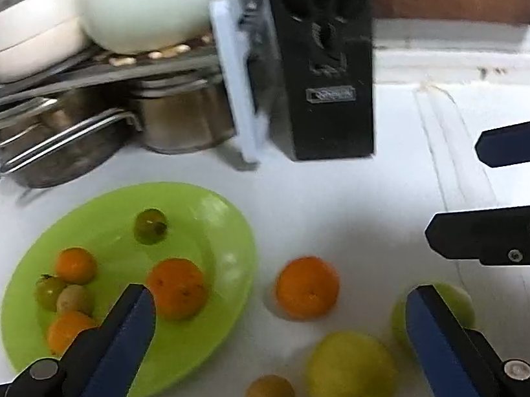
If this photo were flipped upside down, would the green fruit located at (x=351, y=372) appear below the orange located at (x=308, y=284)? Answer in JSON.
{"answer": "no"}
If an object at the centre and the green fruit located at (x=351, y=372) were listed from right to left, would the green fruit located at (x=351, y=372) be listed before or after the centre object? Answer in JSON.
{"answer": "before"}
